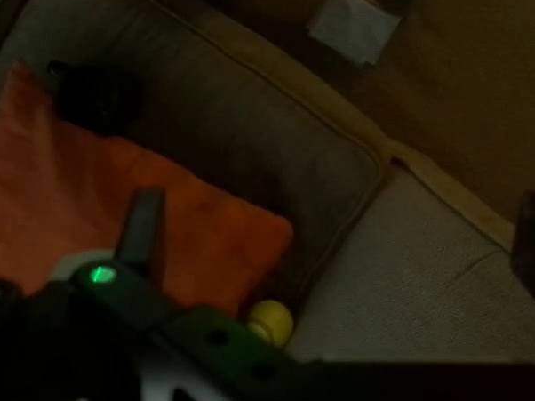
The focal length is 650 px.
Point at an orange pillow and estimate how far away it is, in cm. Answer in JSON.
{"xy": [53, 176], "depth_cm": 76.0}
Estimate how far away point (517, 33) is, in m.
1.23
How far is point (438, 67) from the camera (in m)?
1.26
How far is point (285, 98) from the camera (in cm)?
86.3
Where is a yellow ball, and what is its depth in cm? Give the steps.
Position in the image: (270, 318)
Edge pixels: (252, 308), (290, 333)
Size in pixels = sqrt((290 - 252)^2 + (333 - 308)^2) = 45 px
Physical size ≈ 6.0 cm
Depth = focal length * physical size / size in pixels = 650 * 6.0 / 45 = 86.7 cm
